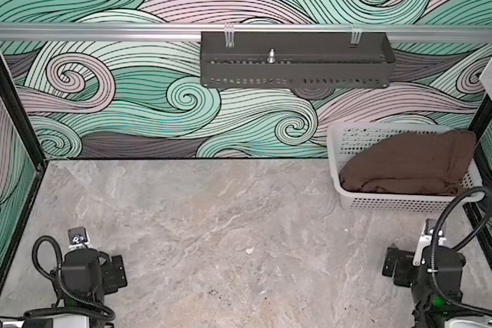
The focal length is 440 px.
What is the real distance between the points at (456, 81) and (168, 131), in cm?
76.0
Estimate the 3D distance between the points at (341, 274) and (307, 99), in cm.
45.9
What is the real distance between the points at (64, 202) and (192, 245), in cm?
36.8
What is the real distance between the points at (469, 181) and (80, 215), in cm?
97.2
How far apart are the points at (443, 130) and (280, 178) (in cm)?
45.7
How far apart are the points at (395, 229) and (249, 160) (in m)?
0.43
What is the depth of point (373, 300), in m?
0.97
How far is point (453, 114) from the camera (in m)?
1.20
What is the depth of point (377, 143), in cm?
122.5
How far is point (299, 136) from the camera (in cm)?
124.7
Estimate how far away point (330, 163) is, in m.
1.10
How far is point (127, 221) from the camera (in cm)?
111.3
